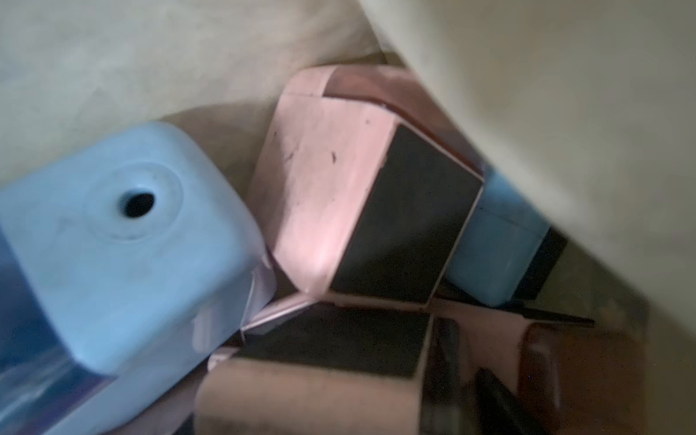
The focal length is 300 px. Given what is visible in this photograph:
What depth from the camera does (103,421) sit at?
0.09m

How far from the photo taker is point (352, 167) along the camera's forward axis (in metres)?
0.08

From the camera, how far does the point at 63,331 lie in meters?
0.07

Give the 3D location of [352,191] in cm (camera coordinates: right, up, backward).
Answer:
(0.2, 0.7, -8.3)

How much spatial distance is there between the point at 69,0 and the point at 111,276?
0.06 m

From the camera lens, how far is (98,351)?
7.0 centimetres

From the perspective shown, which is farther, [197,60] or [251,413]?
[197,60]

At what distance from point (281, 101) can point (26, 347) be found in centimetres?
8.7

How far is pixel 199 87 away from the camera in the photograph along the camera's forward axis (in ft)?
0.31

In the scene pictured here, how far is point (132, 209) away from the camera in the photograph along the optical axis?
84mm

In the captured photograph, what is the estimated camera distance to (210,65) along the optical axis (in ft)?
0.30

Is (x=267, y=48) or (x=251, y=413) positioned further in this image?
(x=267, y=48)

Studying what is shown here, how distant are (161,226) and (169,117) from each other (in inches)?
1.37

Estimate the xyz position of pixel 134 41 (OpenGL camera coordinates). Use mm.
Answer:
(-57, 44, -83)

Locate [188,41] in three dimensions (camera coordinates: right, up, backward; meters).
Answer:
(-0.045, 0.047, -0.087)

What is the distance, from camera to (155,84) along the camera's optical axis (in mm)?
89

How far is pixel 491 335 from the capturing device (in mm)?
95

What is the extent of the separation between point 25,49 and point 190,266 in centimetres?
6.2

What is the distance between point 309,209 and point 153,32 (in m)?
0.06

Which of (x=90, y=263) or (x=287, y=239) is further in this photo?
(x=287, y=239)
